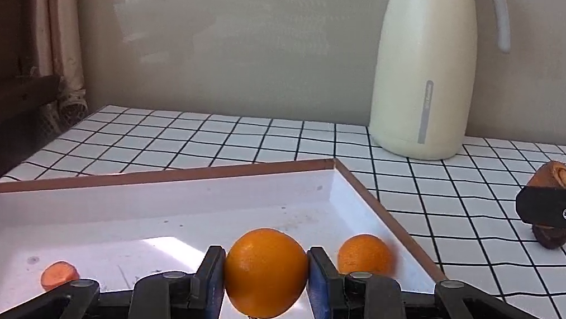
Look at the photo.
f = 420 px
Image-space vertical direction needed to move the tall cream jug onto the white cardboard tray at (122,228): up or down?

down

Can you confirm whether the small orange at (265,268) is wider than 2 in? Reply YES or NO.

NO

The tall cream jug is the target. Which way does the small orange at (265,268) have to move in the image to reach it, right or left?

right

Locate the small orange at (265,268) first; is the white cardboard tray at (122,228) on its left or right side in the image?

left

